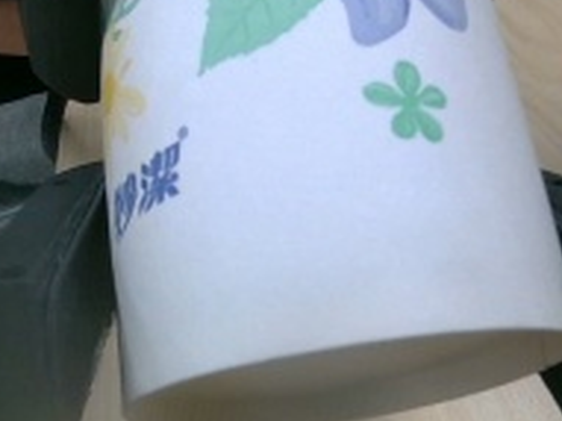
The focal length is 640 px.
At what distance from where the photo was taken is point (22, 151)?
1.547m

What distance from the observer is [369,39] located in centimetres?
6.0

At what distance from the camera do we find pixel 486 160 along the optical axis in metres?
0.062

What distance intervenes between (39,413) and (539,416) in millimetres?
162

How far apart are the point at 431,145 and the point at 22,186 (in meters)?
1.492

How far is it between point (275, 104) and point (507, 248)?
0.083ft

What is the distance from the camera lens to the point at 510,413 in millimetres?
191

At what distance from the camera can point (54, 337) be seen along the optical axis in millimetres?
62

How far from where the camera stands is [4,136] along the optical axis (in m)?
1.617

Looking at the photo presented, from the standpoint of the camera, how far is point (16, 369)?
2.40 inches

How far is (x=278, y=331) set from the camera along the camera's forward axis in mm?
55

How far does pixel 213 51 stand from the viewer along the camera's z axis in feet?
0.201

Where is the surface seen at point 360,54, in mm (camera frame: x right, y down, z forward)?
(7, -15, 60)

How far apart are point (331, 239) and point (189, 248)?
0.013 metres

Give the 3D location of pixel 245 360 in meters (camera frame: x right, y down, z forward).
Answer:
(-0.003, 0.013, 0.056)

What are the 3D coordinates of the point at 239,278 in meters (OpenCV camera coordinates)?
(-0.004, 0.006, 0.057)
